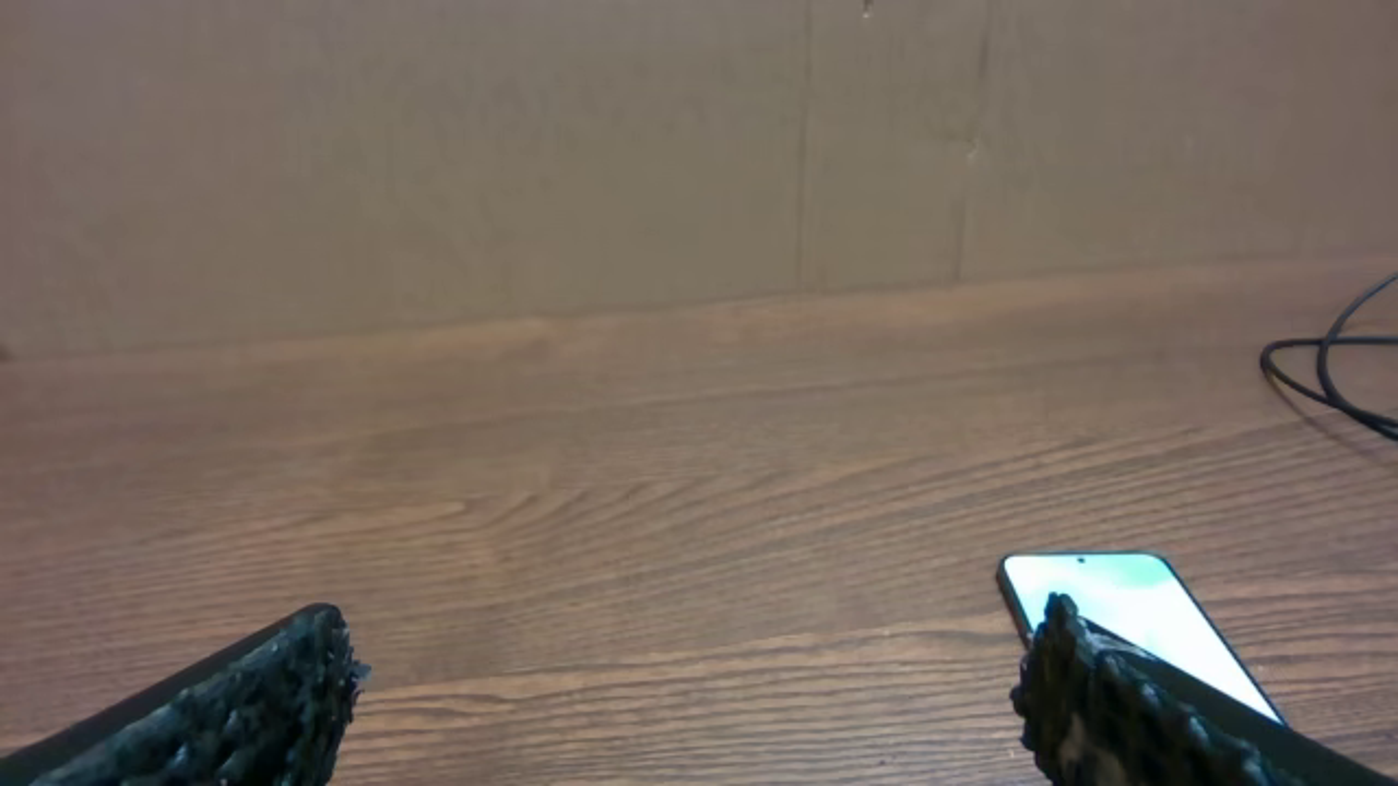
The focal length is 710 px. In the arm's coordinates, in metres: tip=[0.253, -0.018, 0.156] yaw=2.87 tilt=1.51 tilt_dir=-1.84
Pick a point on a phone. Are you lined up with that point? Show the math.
Phone: pixel (1134, 605)
Spot straight below the gripper: below the image
Error right in the image ~ 0.181 m
Error up in the image ~ 0.151 m
Image right, in the arm's axes = (cos(yaw), sin(yaw)) = (cos(2.87), sin(2.87)) = (-0.963, 0.268)
Image up, in the arm's axes = (-sin(yaw), cos(yaw)) = (-0.268, -0.963)
Move = error right * image right + error up * image up = 0.181 * (-0.963, 0.268) + 0.151 * (-0.268, -0.963) = (-0.215, -0.097) m
New position = tip + move = (0.253, -0.018) + (-0.215, -0.097) = (0.038, -0.115) m
Distance to move = sqrt((-0.215)**2 + (-0.097)**2) = 0.236 m
Lined up (within 0.02 m)? 0.236 >= 0.02, so no
